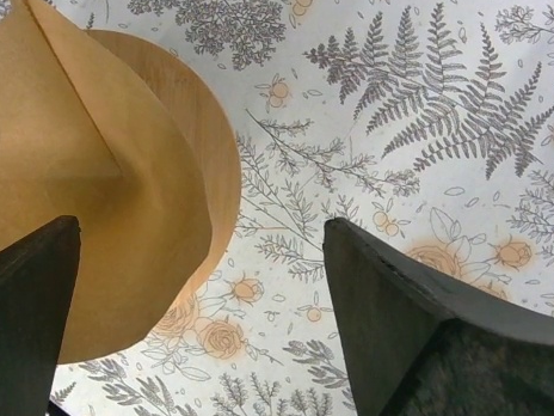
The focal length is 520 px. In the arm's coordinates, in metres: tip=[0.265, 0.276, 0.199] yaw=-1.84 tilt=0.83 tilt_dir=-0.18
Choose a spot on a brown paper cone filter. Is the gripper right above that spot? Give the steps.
Brown paper cone filter: pixel (98, 158)
Going straight down, the gripper lands at: (200, 227)
Gap right in the picture ≈ -0.037 m
Gap up in the picture ≈ 0.019 m
Picture right, in the arm's axes = (cos(yaw), sin(yaw)) = (cos(-1.84), sin(-1.84)) = (-0.266, -0.964)
Picture up, in the arm's axes = (-sin(yaw), cos(yaw)) = (0.964, -0.266)
Move = gap right × picture right + gap up × picture up = -0.037 × (-0.266, -0.964) + 0.019 × (0.964, -0.266) = (0.028, 0.031) m
Goal = tip + move = (0.265, 0.276) + (0.028, 0.031) = (0.293, 0.307) m
Distance to move = √(0.028² + 0.031²) = 0.042 m
Lined up (within 0.02 m)? 0.042 ≥ 0.02, so no
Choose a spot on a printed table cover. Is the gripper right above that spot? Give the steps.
Printed table cover: pixel (424, 20)
Going straight down, the gripper lands at: (200, 227)
Gap right in the picture ≈ 0.121 m
Gap up in the picture ≈ 0.098 m
Picture right, in the arm's axes = (cos(yaw), sin(yaw)) = (cos(-1.84), sin(-1.84)) = (-0.266, -0.964)
Picture up, in the arm's axes = (-sin(yaw), cos(yaw)) = (0.964, -0.266)
Move = gap right × picture right + gap up × picture up = 0.121 × (-0.266, -0.964) + 0.098 × (0.964, -0.266) = (0.062, -0.143) m
Goal = tip + move = (0.265, 0.276) + (0.062, -0.143) = (0.327, 0.133) m
Distance to move = √(0.062² + (-0.143)²) = 0.156 m
Lined up (within 0.02 m)? 0.156 ≥ 0.02, so no
